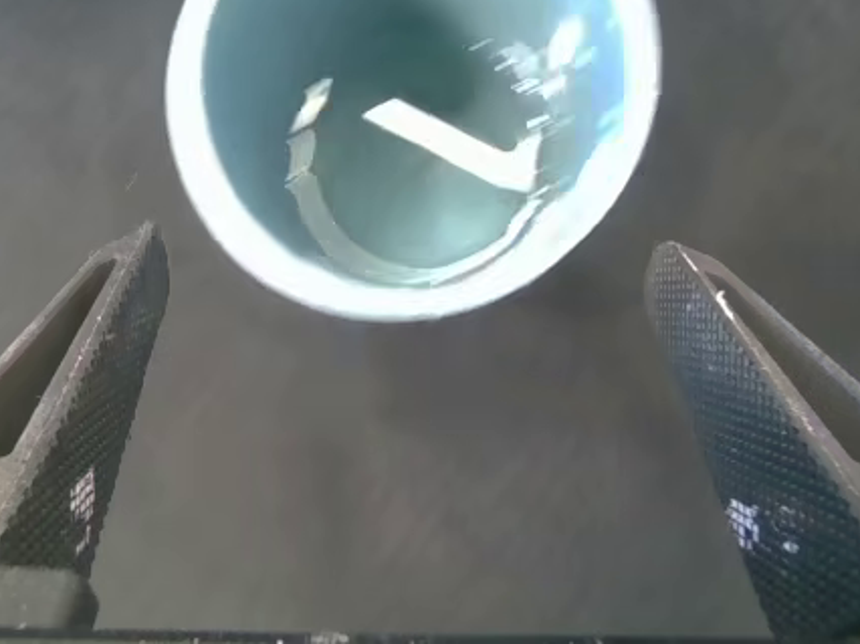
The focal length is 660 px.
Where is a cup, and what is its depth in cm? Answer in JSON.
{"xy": [479, 160], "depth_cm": 19.0}
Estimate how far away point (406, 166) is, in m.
0.193
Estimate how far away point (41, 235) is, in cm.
21.4
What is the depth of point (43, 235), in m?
0.214
